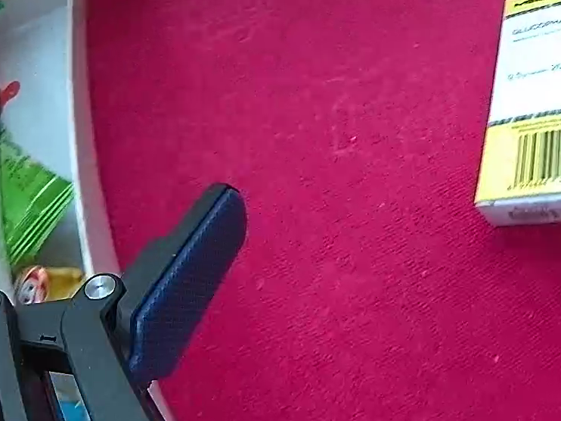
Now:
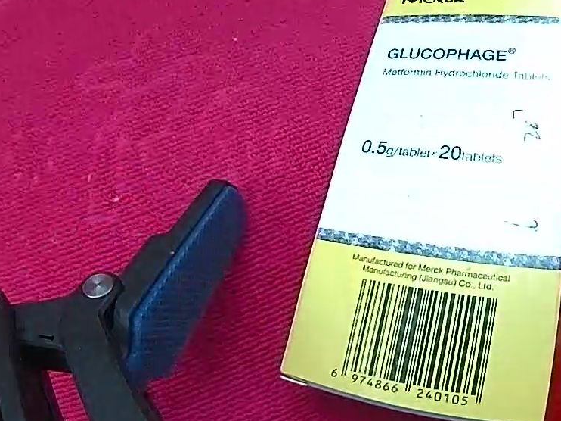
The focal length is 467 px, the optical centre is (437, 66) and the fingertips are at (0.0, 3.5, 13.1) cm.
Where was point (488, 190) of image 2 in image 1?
out of view
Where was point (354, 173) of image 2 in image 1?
[505, 91]
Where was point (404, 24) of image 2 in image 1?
[519, 17]
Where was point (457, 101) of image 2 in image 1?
[555, 43]
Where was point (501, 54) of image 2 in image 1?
out of view
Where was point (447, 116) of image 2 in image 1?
[551, 51]
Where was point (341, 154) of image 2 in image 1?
[495, 87]
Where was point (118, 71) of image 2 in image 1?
[337, 72]
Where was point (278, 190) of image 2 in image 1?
[459, 120]
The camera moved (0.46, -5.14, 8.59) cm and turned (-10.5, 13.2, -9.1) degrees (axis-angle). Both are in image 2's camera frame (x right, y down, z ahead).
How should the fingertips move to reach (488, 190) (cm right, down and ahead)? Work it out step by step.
Match in image 1: out of view, so can't triangulate
Depth ≈ 10.2 cm
Right of the camera = (x − centre x) × depth / focal length = (488 − 437) × 10.2 / 467 = 1.1 cm
Down from the camera = (y − centre y) × depth / focal length = (190 − 66) × 10.2 / 467 = 2.7 cm
From the fingertips = (right, down, depth) − fingertips = (1.1, 2.7, 10.2) − (0.0, 3.5, 13.1) = (1.1, -0.8, -2.9) cm
Would the fingertips close on that exact spot? maybe
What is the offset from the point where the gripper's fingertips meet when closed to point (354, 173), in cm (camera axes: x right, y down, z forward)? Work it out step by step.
Match in image 1: (505, 91)
Lens distortion: small
Corrected for the turn = (505, 91) rotated by (10.5, -13.2, 9.1) degrees = (399, 7)
Parallax in y = 7 − 173 = -166 px
Pixels from centre = 7 − 66 = -59 px
Depth = (focal length × move down − pixels from centre × move ahead) / parallax = (467 × (-5.14) − (-59) × 8.59) / (-166) = (-2400.38 − (-506.81)) / (-166) = -1893.57 / (-166) = 11.4 cm
Right of the camera = (x − centre x) × depth / focal length = (354 − 437) × 11.4 / 467 = -2.0 cm
Down from the camera = (y − centre y) × depth / focal length = (173 − 66) × 11.4 / 467 = 2.6 cm
From the fingertips = (right, down, depth) − fingertips = (-2.0, 2.6, 11.4) − (0.0, 3.5, 13.1) = (-2.0, -0.9, -1.7) cm
Would the fingertips close on that exact spot? maybe
